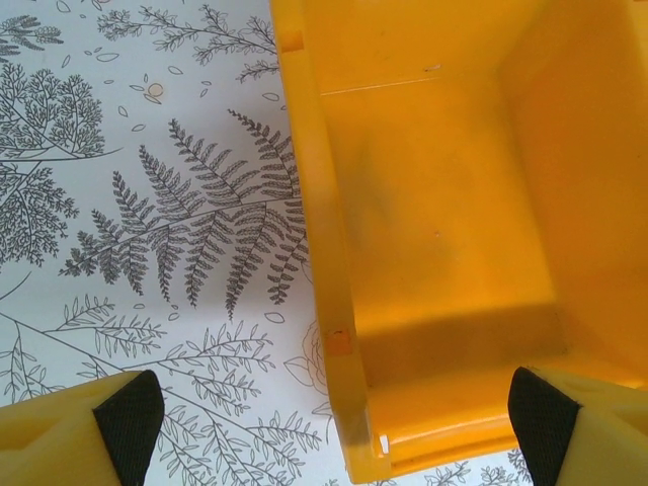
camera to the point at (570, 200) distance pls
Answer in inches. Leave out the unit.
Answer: 6.7
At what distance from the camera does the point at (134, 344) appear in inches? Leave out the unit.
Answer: 7.0
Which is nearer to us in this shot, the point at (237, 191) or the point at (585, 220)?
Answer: point at (585, 220)
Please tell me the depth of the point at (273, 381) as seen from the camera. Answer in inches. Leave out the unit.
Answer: 7.0
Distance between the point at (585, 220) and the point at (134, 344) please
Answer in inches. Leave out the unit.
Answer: 8.1
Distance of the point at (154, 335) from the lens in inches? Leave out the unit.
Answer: 7.1
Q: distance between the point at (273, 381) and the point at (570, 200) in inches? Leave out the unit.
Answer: 6.0
